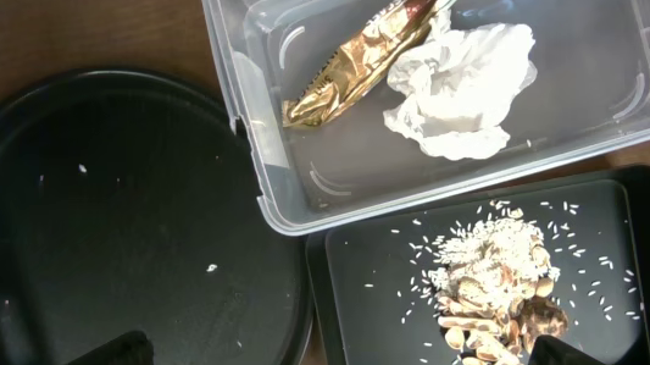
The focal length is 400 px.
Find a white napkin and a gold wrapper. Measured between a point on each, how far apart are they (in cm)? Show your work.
White napkin: pixel (461, 75), depth ~ 27.4 cm
Gold wrapper: pixel (394, 32), depth ~ 30.2 cm
Difference across the image ~ 6.0 cm
Depth difference = 30.2 - 27.4 = 2.8 cm
Straight-line distance = sqrt(difference across the image**2 + depth difference**2) = sqrt(6.0**2 + 2.8**2) = 6.6 cm
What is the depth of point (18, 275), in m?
0.371
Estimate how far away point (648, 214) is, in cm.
30.4
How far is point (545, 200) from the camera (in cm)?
32.2
